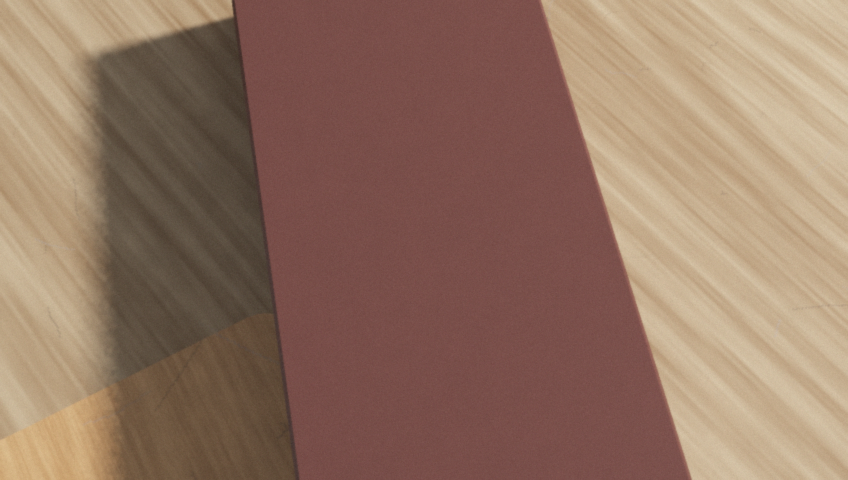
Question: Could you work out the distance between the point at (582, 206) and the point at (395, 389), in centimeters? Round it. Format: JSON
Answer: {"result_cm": 6}

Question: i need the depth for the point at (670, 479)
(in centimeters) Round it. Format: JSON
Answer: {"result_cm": 21}

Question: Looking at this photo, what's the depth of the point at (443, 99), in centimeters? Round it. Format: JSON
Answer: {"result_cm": 25}

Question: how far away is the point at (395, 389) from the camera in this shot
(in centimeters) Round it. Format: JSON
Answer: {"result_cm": 22}

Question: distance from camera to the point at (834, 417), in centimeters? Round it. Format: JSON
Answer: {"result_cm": 25}

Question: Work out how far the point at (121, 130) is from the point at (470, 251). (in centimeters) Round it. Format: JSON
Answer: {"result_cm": 11}

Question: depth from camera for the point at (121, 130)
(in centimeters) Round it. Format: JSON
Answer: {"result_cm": 29}

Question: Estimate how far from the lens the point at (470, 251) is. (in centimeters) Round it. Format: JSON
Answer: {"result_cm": 23}

